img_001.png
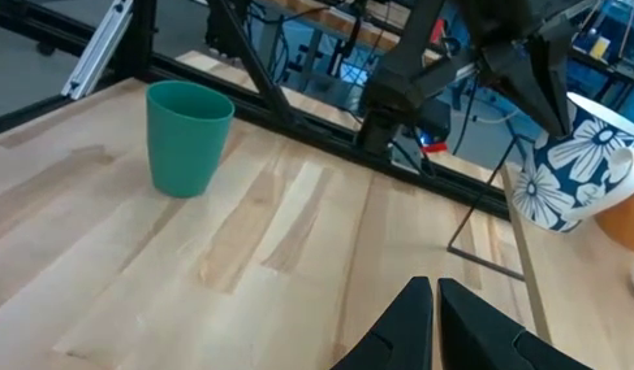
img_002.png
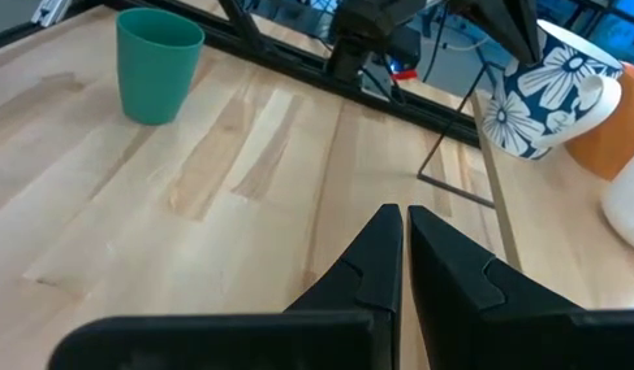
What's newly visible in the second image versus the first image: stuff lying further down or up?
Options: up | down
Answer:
down
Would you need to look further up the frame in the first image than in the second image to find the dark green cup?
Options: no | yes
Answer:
no
